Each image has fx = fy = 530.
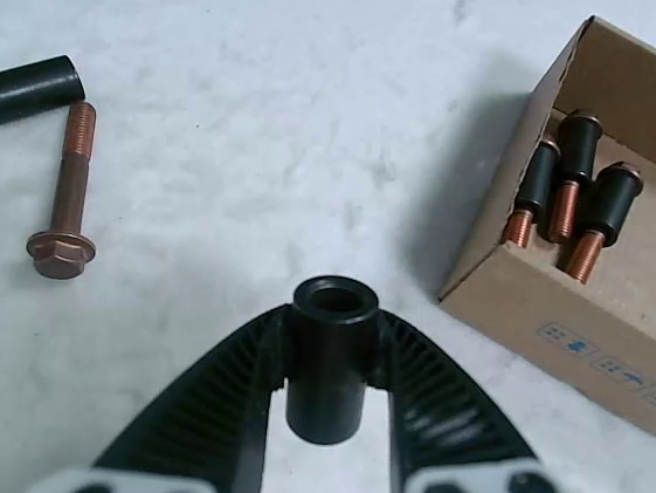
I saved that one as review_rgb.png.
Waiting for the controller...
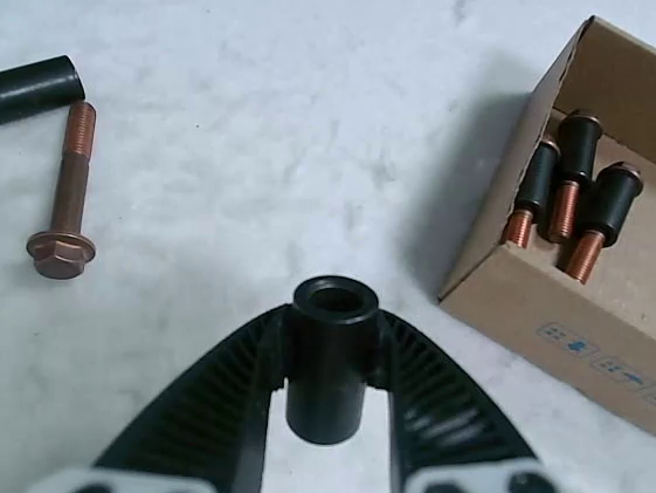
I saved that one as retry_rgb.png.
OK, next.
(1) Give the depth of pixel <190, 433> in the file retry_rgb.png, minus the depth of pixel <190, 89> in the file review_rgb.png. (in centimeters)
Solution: -16.1
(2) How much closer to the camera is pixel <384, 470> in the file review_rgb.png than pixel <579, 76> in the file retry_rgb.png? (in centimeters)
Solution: 6.9
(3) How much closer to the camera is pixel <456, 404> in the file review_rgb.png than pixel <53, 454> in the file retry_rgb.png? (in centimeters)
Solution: 7.1
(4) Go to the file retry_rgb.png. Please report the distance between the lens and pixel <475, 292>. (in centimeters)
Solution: 19.0
